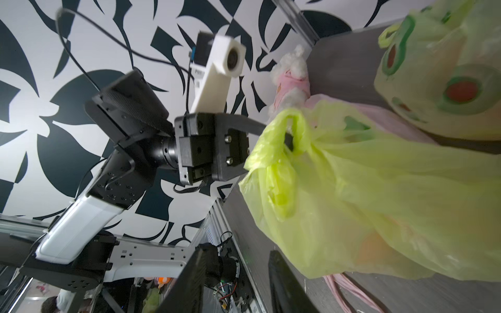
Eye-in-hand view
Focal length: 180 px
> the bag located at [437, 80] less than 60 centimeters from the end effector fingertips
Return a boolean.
True
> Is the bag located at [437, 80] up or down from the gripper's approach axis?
Up
